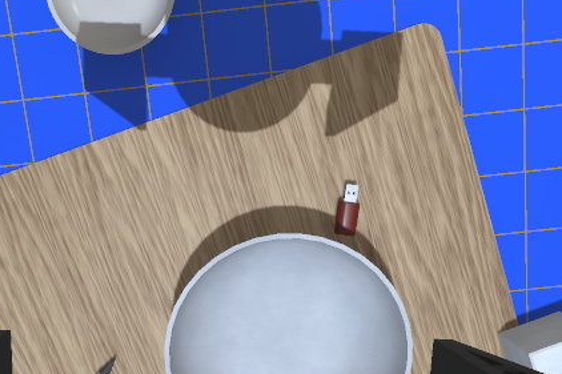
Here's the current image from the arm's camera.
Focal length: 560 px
<question>Give the sideways, vertical and forward/back distances from the fingertips to the plug at 348,212. Answer in millimeters.</question>
<answer>81 millimetres right, then 12 millimetres up, then 245 millimetres forward</answer>
<question>Determine the left-right offset of the cube at 561,350 from the fingertips. Answer in millimeters.</question>
<answer>212 millimetres right</answer>
<question>How would you describe where point 470,99 is, relative to the fingers, on all three gripper axes? Answer in millimeters.</question>
<answer>163 millimetres right, then 86 millimetres up, then 259 millimetres forward</answer>
